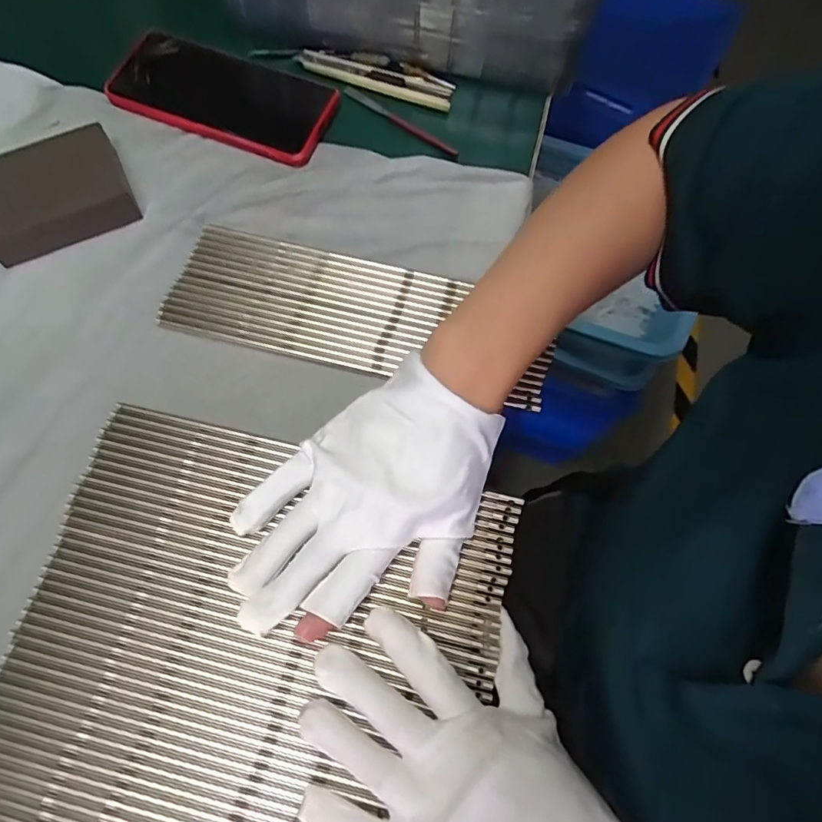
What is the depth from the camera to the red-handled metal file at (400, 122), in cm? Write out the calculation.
Opposite edges: (343, 88), (458, 158)
True size across the view ≈ 10.6 cm
Apparent size = sqrt((458 - 343)^2 + (158 - 88)^2) = 135 px
Focal length ≈ 510 px
Distance from the camera = focal length * true size / apparent size = 510 * 10.6 / 135 = 40.0 cm
